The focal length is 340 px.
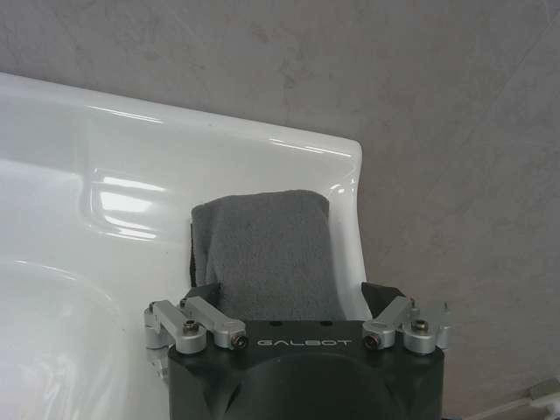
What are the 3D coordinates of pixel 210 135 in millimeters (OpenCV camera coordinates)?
(-52, -62, 273)

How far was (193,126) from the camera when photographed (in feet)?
0.890

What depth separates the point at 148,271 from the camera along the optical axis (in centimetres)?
25.2

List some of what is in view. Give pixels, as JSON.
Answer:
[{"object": "towel", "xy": [262, 250]}]

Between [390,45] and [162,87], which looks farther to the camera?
[162,87]

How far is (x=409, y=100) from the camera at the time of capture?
0.266m

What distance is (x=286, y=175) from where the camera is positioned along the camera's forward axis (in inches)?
11.02

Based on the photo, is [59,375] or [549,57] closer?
[59,375]

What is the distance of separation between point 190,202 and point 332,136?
132mm

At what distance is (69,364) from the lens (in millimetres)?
217

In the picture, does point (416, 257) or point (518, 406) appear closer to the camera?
point (416, 257)

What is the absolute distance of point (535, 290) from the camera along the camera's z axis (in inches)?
17.64

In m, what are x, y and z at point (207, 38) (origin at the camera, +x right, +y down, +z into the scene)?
(-0.047, -0.123, 0.239)

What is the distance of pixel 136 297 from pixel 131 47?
0.180 meters

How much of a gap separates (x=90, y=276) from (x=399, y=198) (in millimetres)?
282

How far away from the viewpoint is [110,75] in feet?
0.860

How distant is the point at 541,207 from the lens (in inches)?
13.45

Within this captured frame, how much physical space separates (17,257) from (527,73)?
0.392 m
